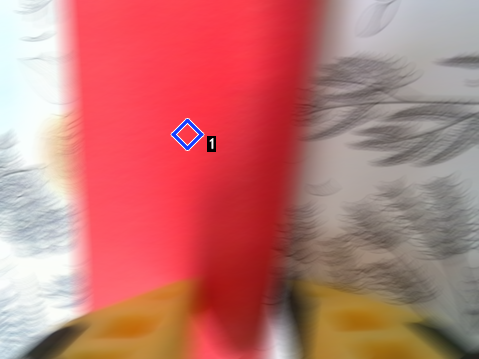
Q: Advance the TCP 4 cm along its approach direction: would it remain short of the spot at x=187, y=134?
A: no
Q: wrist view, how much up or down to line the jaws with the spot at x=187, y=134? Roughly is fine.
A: 5 cm up
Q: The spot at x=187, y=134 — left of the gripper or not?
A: yes
